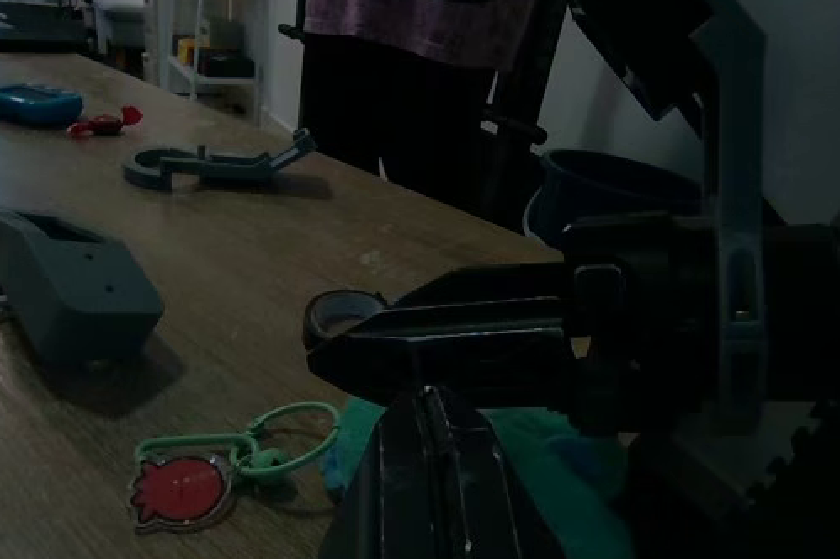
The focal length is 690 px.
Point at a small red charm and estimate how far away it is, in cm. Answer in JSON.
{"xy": [179, 492], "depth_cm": 24.4}
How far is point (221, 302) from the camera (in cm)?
36.4
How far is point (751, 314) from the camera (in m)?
0.17
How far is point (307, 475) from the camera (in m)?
0.26
